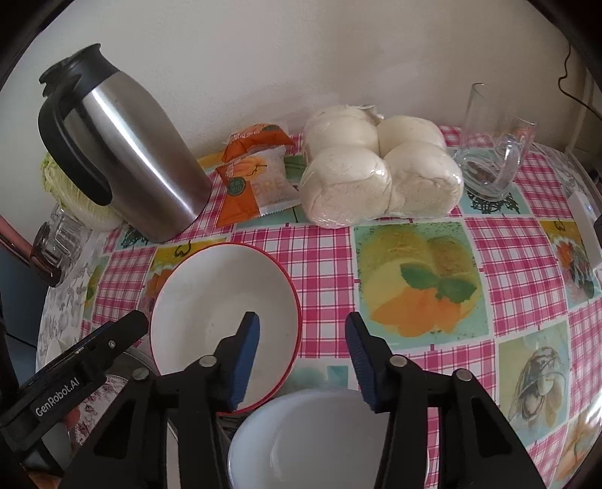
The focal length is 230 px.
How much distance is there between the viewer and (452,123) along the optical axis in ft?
0.957

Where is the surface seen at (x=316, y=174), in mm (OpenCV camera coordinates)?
(13, -64, 166)

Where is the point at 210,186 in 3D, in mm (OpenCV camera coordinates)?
(-123, -99, 289)

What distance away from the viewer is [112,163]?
0.529 ft

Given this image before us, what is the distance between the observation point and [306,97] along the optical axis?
0.960ft

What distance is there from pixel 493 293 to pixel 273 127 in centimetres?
31.0

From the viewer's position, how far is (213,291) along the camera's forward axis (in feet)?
0.598

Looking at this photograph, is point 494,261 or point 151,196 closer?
point 494,261

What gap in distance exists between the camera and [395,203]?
0.179m

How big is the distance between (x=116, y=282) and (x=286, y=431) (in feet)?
0.983

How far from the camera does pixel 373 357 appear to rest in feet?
0.258

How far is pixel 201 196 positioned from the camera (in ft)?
0.891

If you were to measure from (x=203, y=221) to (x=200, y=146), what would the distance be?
7.78 inches

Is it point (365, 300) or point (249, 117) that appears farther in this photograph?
point (249, 117)

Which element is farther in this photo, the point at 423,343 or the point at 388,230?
the point at 388,230

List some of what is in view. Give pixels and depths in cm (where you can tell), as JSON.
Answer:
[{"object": "glass mug", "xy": [493, 151]}, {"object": "orange snack packet", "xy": [256, 177], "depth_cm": 21.6}, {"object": "plain pale bowl", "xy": [316, 444], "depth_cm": 11.4}, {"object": "red-rimmed white bowl", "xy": [218, 301], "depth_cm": 19.1}, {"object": "checked tablecloth", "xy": [414, 263], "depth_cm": 18.1}]

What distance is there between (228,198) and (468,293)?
0.241 meters

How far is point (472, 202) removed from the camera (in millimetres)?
198
